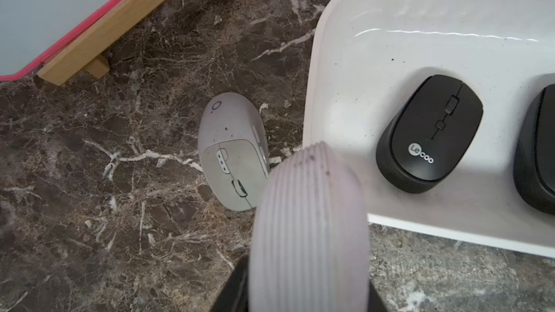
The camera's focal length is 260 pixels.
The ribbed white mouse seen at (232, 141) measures 6.2 centimetres across.
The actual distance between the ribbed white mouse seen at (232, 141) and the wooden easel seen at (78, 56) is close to 16.5 centimetres.
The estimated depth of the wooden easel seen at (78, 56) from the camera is 24.4 centimetres.
